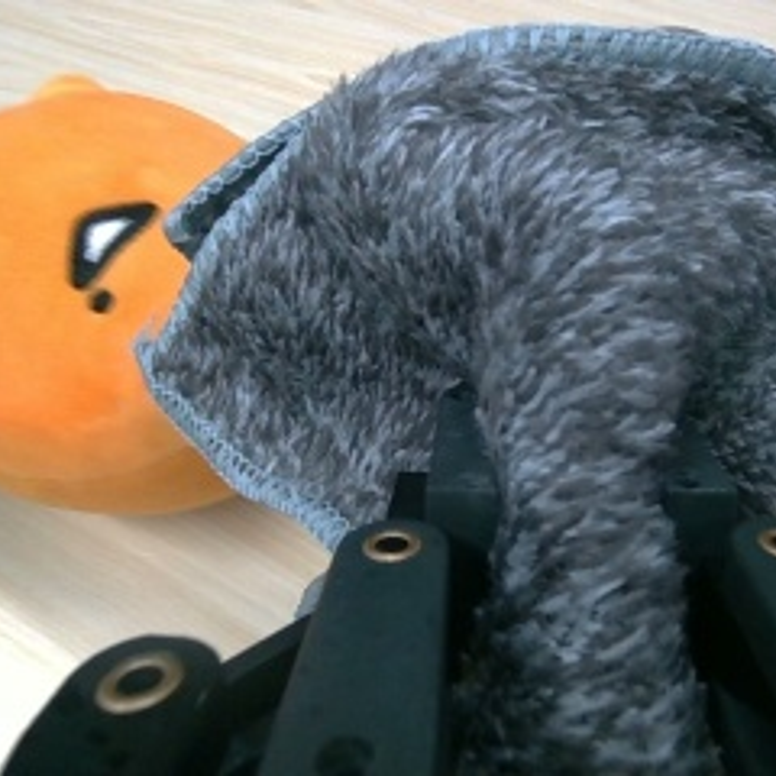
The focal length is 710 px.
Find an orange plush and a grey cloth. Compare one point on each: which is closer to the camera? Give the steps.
Orange plush: pixel (21, 269), depth ≈ 17.3 cm
Grey cloth: pixel (609, 221), depth ≈ 7.8 cm
Comparison: 7.8 < 17.3
Closer to the camera: grey cloth
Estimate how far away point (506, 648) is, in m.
0.07
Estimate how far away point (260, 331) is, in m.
0.11
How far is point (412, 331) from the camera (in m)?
0.10
